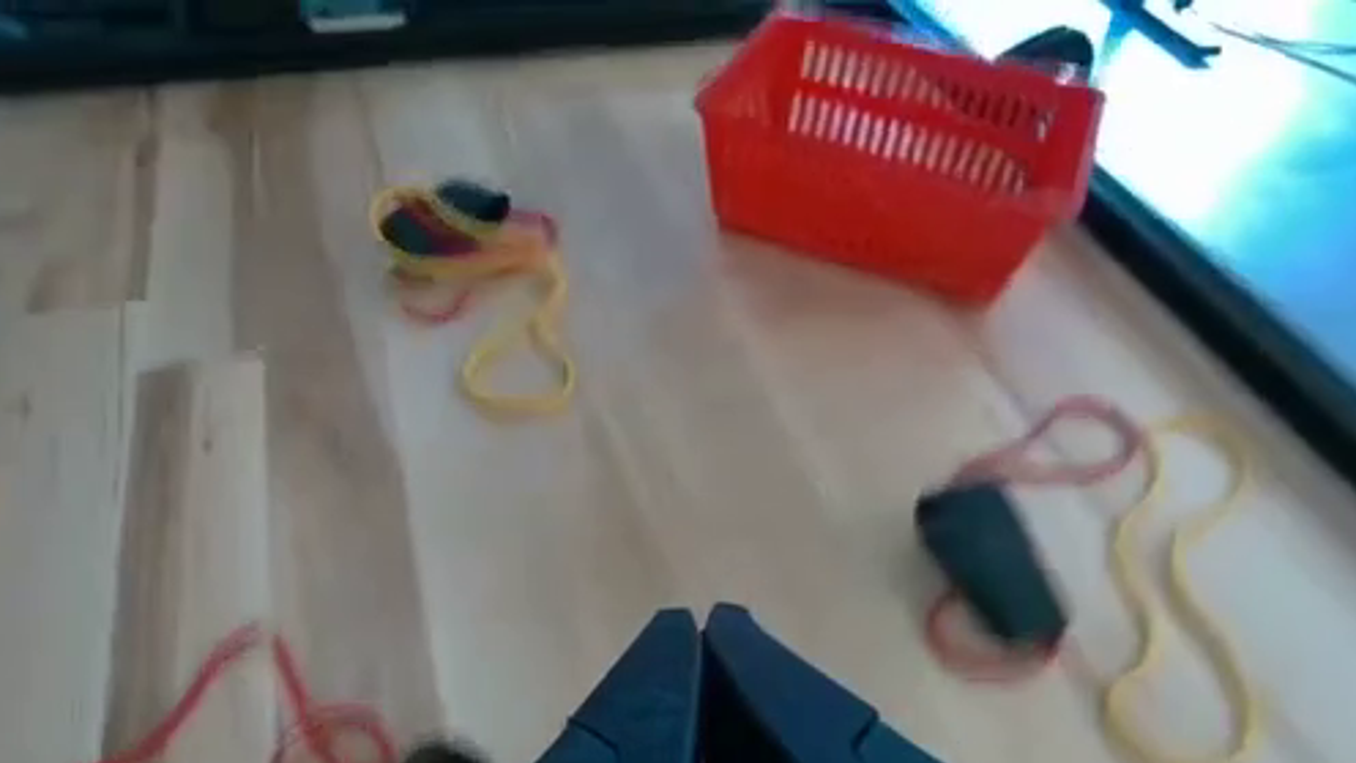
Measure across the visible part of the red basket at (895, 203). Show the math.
Physical span ≈ 15.2 cm
Opposite edges: (700, 91), (1078, 210)
Span in the image = sqrt((1078 - 700)^2 + (210 - 91)^2) = 396 px
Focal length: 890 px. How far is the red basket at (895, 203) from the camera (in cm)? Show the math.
Distance from the camera = focal length * physical span / span in the image = 890 * 15.2 / 396 = 34.2 cm
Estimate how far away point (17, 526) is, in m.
0.274
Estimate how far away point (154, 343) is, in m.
0.330
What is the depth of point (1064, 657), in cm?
26.2
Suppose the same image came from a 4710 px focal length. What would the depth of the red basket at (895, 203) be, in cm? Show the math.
Distance from the camera = focal length * physical span / span in the image = 4710 * 15.2 / 396 = 180.8 cm
